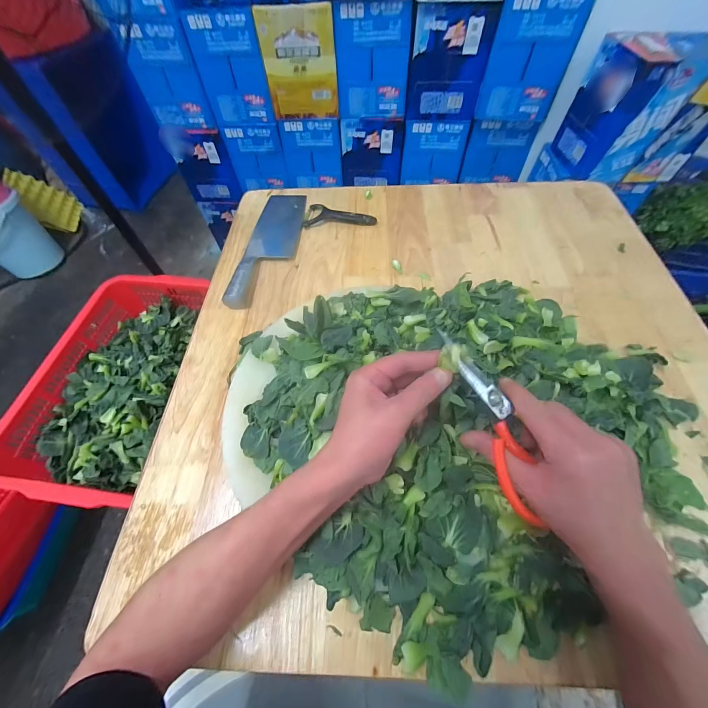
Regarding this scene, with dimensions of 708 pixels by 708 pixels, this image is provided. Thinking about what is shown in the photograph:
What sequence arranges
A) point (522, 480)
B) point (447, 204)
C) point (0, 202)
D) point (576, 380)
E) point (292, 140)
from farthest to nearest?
point (0, 202), point (292, 140), point (447, 204), point (576, 380), point (522, 480)

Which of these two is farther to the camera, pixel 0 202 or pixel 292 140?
pixel 0 202

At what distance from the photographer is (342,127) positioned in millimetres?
1130

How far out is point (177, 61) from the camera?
99.5cm

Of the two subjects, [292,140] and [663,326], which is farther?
[292,140]

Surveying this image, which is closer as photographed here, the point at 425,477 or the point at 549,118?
the point at 425,477

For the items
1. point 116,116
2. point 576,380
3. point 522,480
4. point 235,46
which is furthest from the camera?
point 116,116

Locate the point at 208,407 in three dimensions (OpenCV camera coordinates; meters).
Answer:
(-0.200, 0.074, 0.433)

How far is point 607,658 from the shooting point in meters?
0.28

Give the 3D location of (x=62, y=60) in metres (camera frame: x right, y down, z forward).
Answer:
(-1.268, -1.275, 1.364)

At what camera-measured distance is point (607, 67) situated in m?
0.83

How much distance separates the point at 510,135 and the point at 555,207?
69.5 cm

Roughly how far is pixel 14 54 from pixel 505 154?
1857mm

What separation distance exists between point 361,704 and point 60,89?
7.414 ft

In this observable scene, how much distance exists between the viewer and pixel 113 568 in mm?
336

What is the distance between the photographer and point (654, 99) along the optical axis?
79.4 centimetres

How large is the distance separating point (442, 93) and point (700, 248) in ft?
3.56

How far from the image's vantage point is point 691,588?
306mm

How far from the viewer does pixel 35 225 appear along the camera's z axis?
5.154 feet

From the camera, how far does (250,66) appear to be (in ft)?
3.27

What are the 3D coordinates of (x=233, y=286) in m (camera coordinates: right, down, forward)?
(-0.197, -0.110, 0.513)

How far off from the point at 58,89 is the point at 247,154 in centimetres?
92.8

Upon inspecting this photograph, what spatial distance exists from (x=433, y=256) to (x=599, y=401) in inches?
13.24
